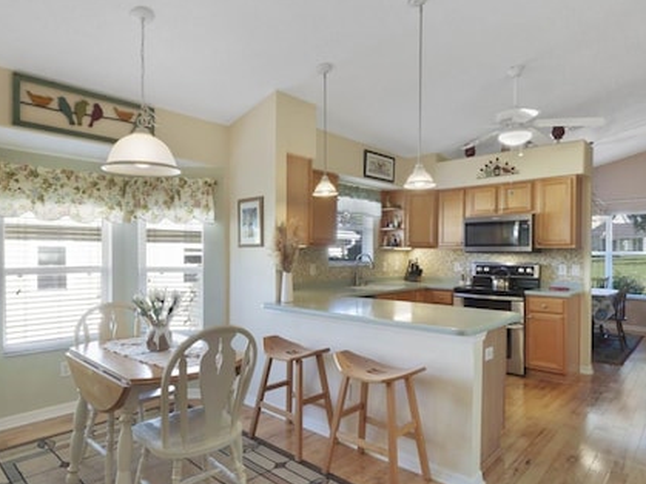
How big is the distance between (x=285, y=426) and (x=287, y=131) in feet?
7.93

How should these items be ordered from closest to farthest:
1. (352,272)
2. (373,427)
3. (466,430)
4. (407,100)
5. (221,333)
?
(221,333)
(466,430)
(373,427)
(407,100)
(352,272)

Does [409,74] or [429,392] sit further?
[409,74]

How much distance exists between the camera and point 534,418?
11.0 ft

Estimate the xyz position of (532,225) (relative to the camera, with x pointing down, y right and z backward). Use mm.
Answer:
(-171, 2356, -4805)

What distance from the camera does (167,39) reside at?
2.63 m

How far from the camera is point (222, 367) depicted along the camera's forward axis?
1963 millimetres

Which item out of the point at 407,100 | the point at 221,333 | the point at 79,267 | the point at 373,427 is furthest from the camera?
the point at 407,100

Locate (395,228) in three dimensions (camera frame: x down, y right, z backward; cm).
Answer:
(-16, 95, -558)

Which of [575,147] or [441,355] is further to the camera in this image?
[575,147]

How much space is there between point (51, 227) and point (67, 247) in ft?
0.65

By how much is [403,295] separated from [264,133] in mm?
2490

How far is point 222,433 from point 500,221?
415 centimetres

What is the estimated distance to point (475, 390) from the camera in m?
2.33

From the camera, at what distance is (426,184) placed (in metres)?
2.93

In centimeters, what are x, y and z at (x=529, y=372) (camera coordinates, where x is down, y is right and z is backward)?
(144, 225, -459)

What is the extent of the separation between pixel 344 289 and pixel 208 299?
1.60 metres

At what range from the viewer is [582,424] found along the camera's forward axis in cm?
324

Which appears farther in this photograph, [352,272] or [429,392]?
[352,272]

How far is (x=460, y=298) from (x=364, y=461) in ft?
9.23

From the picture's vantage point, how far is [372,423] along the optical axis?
2.46 m

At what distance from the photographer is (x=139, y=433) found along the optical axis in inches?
77.7

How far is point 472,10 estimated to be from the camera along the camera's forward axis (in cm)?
281
